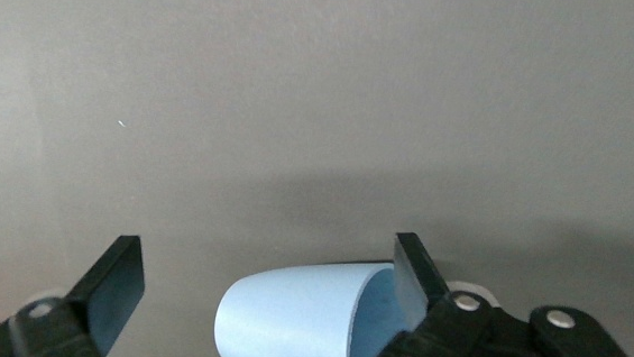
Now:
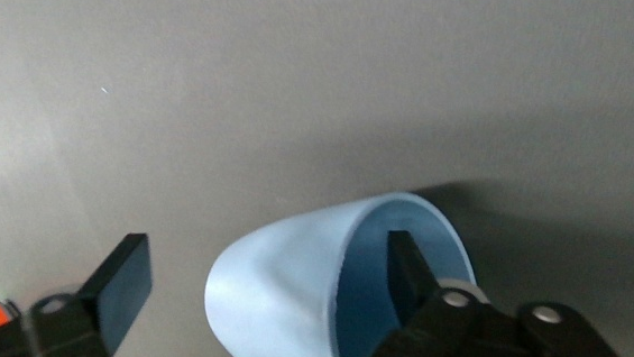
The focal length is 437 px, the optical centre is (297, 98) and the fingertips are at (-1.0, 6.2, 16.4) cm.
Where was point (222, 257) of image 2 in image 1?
[236, 290]
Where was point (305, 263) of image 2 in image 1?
[321, 307]
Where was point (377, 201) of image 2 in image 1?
[381, 266]
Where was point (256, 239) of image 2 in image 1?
[272, 280]
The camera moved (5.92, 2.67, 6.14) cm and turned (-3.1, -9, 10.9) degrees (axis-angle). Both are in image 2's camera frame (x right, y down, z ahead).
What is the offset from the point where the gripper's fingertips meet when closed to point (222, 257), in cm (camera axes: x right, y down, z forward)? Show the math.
In image 1: (236, 290)
Lens distortion: small
Corrected for the turn = (236, 290) rotated by (3.1, 9, -10.9) degrees = (339, 263)
Parallax in x = 339 - 222 = 117 px
Pixels from centre = 339 - 297 = 42 px
Depth = (focal length · move right - pixels from centre · move ahead) / parallax = (437 · 5.92 - 42 · 6.14) / 117 = (2587.04 - 257.88) / 117 = 2329.16 / 117 = 19.9 cm
Right of the camera = (x - centre x) · depth / focal length = (222 - 297) · 19.9 / 437 = -3.4 cm
Down from the camera = (y - centre y) · depth / focal length = (257 - 98) · 19.9 / 437 = 7.2 cm
Offset = (right, down, depth) - fingertips = (-3.4, 7.2, 19.9) - (-1.0, 6.2, 16.4) = (-2.4, 1.0, 3.5) cm
Would closing now pinch that exact spot? no
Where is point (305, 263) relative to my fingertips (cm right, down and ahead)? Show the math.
In image 1: (321, 307)
Lens distortion: small
Corrected for the turn = (321, 307) rotated by (3.1, 9, -10.9) degrees = (427, 269)
Parallax in x = 427 - 305 = 122 px
Pixels from centre = 427 - 297 = 130 px
Depth = (focal length · move right - pixels from centre · move ahead) / parallax = (437 · 5.92 - 130 · 6.14) / 122 = (2587.04 - 798.2) / 122 = 1788.84 / 122 = 14.7 cm
Right of the camera = (x - centre x) · depth / focal length = (305 - 297) · 14.7 / 437 = 0.3 cm
Down from the camera = (y - centre y) · depth / focal length = (263 - 98) · 14.7 / 437 = 5.6 cm
Offset = (right, down, depth) - fingertips = (0.3, 5.6, 14.7) - (-1.0, 6.2, 16.4) = (1.3, -0.6, -1.7) cm
Would closing now pinch that exact spot? yes
